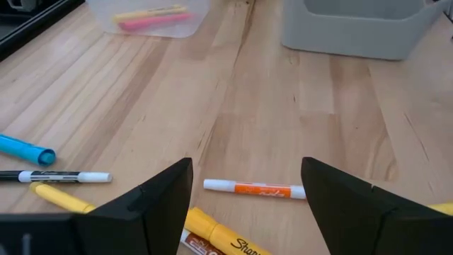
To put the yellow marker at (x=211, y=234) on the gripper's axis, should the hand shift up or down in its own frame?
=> To aim directly at the yellow marker at (x=211, y=234), the end effector must shift, in its own frame, down.
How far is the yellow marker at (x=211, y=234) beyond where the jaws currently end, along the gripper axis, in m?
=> About 0.039 m along the axis.
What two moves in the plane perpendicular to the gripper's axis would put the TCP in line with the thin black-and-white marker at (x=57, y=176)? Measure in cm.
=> Move the gripper 17.4 cm left and 6.2 cm down.
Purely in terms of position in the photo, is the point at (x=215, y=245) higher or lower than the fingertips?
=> In the photo, the point at (x=215, y=245) appears lower than the fingertips.
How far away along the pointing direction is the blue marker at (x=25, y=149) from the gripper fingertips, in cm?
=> Looks like 11.4 cm.
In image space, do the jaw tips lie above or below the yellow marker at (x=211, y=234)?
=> The jaw tips appear above the yellow marker at (x=211, y=234) in the picture.
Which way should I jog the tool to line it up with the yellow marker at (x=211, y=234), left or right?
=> Left!
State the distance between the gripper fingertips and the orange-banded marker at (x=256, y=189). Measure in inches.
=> That's about 3.9 in.
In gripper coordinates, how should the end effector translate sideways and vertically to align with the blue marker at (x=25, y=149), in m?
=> In gripper coordinates, pointing the fingers straight at the blue marker at (x=25, y=149) calls for a shift of 0.218 m left and 0.043 m down.
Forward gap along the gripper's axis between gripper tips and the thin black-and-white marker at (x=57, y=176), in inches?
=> About 3.6 in.
